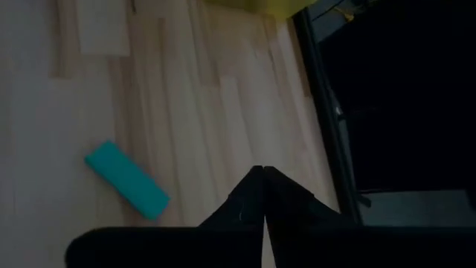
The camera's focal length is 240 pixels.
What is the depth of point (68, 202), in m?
0.19
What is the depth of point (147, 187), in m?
0.21
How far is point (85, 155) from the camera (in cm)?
20.0
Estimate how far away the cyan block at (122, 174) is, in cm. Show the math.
Real size ≈ 7.6 cm
Edge pixels: (96, 149), (162, 211)
Size in pixels = √((162 − 96)² + (211 − 149)²) = 91 px
Distance from the camera = focal length × real size / size in pixels = 240 × 7.6 / 91 = 20.0 cm
